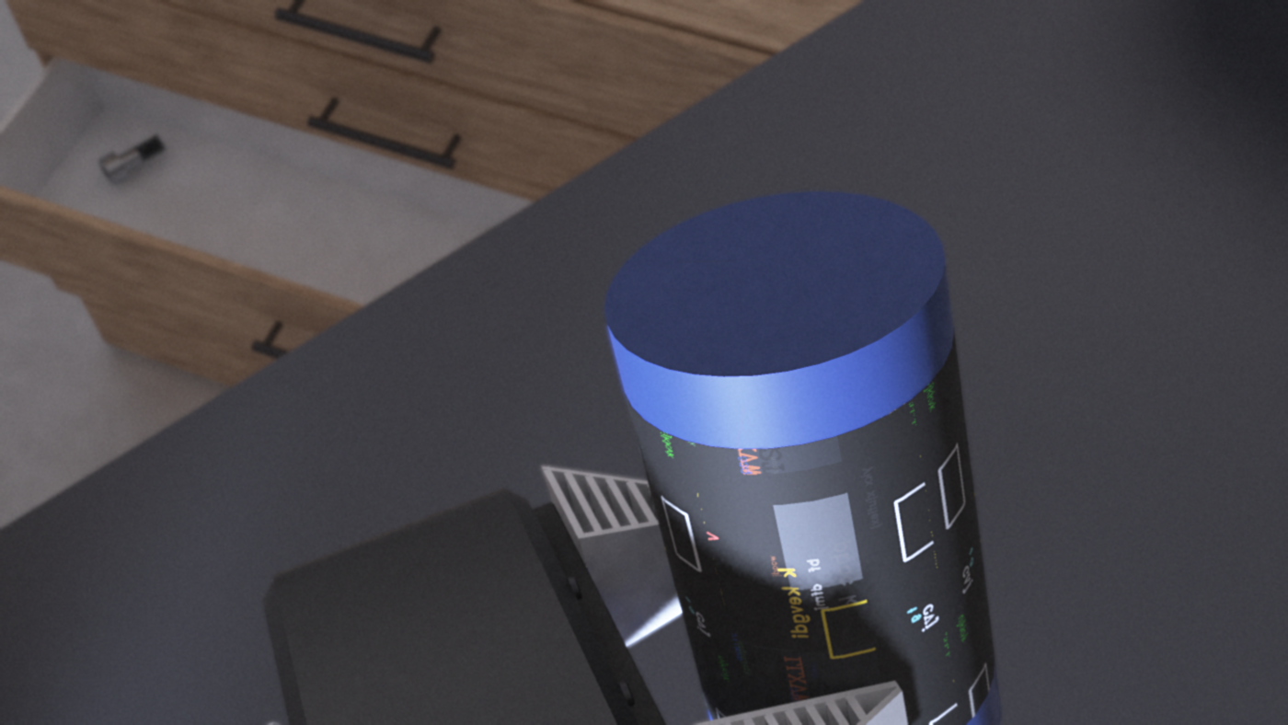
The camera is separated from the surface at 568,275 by 82cm.
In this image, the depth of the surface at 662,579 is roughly 36cm.
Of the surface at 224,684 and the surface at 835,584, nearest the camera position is the surface at 835,584.
